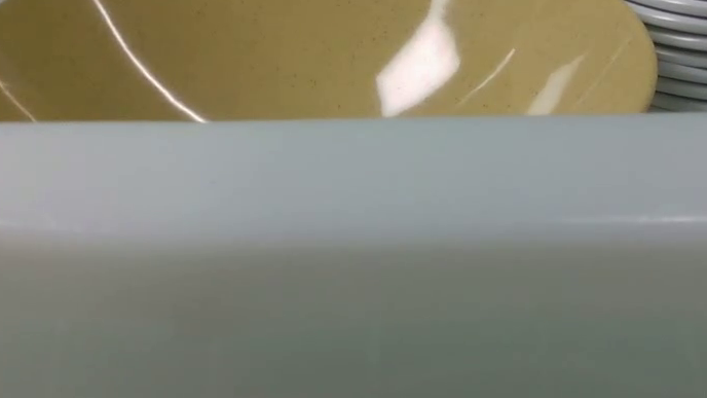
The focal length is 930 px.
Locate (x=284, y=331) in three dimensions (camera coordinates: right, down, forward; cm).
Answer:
(-1.2, 2.3, 15.8)

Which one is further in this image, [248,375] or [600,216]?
[248,375]

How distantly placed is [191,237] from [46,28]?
224mm

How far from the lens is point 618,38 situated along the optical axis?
1.004 ft

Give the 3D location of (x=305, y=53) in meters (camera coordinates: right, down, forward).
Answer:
(-0.019, -0.059, 0.382)

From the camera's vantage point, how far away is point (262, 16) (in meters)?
0.383

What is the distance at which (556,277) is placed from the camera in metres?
0.135

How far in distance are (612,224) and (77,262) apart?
0.078 metres

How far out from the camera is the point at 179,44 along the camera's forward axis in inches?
14.49

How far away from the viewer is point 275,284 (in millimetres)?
141

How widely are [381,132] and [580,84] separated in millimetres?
174

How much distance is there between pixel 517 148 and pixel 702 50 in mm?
216

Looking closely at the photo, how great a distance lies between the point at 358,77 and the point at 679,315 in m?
0.252

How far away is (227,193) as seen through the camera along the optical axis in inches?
5.47

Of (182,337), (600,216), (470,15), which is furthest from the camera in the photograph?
(470,15)

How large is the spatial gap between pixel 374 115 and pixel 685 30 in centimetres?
12.1

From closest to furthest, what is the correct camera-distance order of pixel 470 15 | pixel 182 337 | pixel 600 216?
pixel 600 216
pixel 182 337
pixel 470 15

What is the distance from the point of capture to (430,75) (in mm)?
366

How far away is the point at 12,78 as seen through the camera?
30.6cm

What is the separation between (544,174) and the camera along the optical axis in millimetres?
139

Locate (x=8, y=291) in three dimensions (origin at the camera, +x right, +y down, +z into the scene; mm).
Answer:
(-53, 14, 144)

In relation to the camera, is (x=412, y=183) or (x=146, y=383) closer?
(x=412, y=183)

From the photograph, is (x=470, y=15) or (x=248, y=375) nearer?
(x=248, y=375)
